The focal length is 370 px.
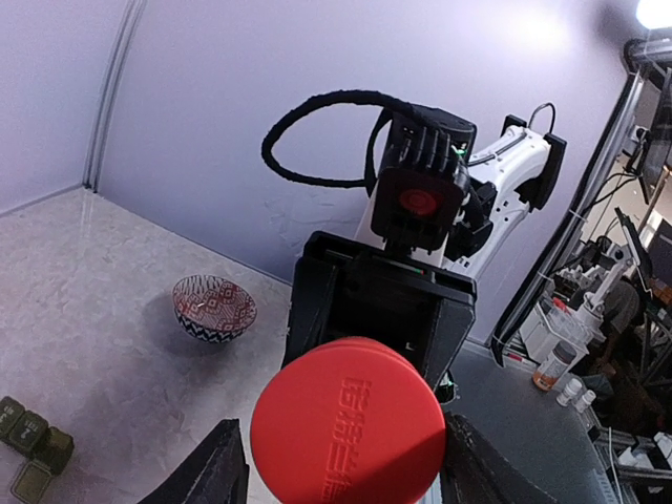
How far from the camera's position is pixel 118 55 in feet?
2.061

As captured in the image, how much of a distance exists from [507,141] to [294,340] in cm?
35.2

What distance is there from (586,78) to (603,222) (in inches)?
11.84

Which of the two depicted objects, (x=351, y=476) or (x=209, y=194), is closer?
(x=351, y=476)

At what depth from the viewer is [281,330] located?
569mm

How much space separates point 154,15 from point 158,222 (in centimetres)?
46.8

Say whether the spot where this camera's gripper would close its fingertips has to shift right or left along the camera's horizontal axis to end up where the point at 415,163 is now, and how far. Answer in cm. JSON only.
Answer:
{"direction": "right", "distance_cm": 2.8}

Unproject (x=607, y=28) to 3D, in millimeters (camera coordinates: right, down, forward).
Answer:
(549, -455, 514)

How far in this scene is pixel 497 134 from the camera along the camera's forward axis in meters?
0.631

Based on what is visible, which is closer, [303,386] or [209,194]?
[303,386]

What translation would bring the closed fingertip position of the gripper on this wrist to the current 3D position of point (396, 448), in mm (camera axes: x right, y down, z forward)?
(13, -3, -13)

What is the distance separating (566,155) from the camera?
2.061 ft

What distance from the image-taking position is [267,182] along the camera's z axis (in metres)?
0.720

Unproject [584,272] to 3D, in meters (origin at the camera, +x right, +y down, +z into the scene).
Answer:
(0.866, 0.069, 1.102)

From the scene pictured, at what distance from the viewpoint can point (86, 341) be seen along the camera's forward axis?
0.375 m

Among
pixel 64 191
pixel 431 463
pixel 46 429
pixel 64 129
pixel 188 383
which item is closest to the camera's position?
pixel 431 463

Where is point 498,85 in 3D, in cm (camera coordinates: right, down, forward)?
(30.0, -31.1, 59.9)

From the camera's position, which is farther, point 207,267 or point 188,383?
point 207,267

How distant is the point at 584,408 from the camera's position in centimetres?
64.8

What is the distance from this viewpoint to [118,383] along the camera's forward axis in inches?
13.76

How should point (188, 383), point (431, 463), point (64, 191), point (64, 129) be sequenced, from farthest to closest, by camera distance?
1. point (64, 191)
2. point (64, 129)
3. point (188, 383)
4. point (431, 463)

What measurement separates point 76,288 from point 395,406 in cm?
52.5

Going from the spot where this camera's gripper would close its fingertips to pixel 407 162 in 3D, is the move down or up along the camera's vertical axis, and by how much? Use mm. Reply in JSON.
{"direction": "up", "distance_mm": 85}

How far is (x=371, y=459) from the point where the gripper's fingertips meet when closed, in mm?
15

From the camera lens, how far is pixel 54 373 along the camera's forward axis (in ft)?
1.025

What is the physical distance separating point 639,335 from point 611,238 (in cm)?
336.8

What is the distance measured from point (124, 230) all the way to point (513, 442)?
0.786 metres
